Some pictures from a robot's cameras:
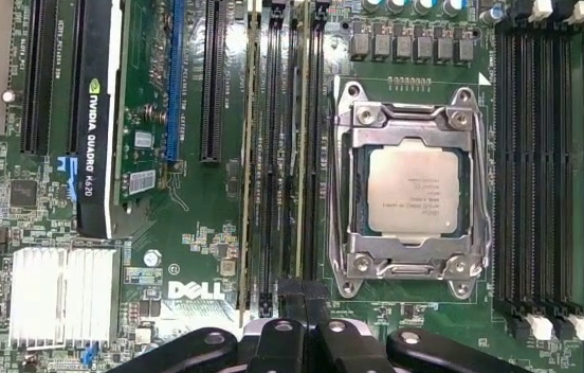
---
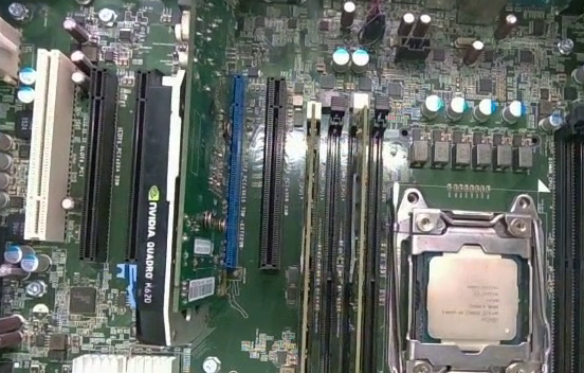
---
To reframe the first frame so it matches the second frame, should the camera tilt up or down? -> up
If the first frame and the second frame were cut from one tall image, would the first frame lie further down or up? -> down
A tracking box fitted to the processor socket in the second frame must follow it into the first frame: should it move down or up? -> up
